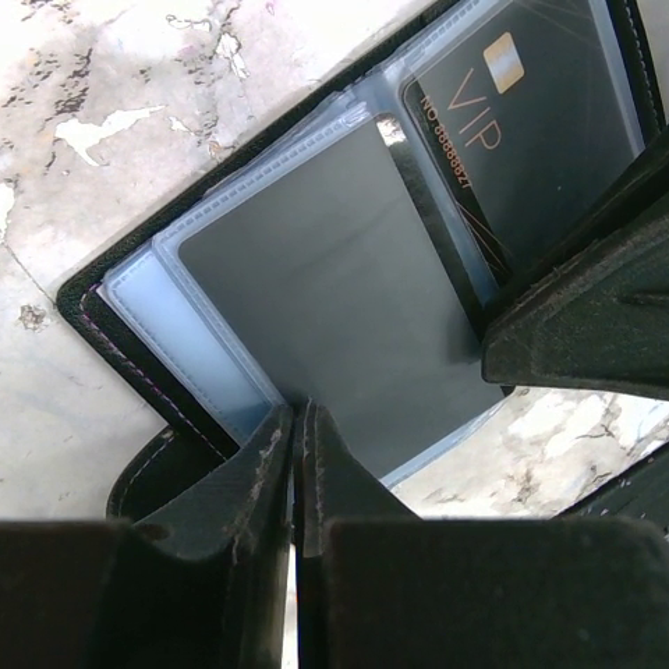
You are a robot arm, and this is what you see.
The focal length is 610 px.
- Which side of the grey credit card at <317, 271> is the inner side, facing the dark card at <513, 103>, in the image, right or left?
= right
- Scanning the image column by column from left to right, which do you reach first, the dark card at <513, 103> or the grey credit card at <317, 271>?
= the grey credit card
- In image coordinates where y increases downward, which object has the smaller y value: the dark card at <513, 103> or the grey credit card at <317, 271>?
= the dark card
